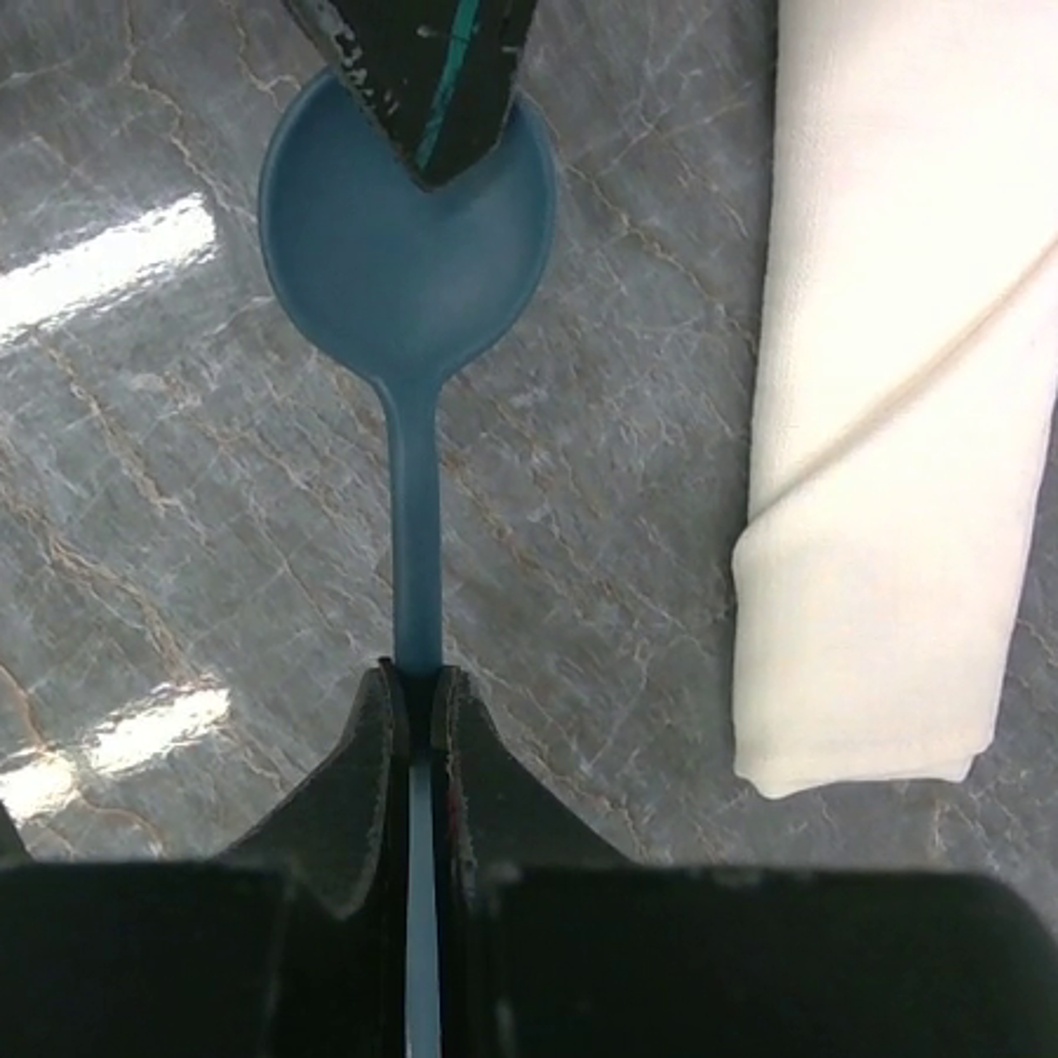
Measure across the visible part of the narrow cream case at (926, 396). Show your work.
Physical span ≈ 7.9 cm
Opposite edges: (756, 382), (1052, 407)
Span in pixels = √((1052 - 756)² + (407 - 382)²) = 297 px
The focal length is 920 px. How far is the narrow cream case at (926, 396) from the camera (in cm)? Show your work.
Distance from the camera = focal length · physical span / span in pixels = 920 · 7.9 / 297 = 24.5 cm
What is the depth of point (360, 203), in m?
0.124
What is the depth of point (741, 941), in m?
0.032
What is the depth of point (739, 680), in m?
0.260
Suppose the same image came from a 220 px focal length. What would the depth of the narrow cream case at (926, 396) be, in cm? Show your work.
Distance from the camera = focal length · physical span / span in pixels = 220 · 7.9 / 297 = 5.9 cm
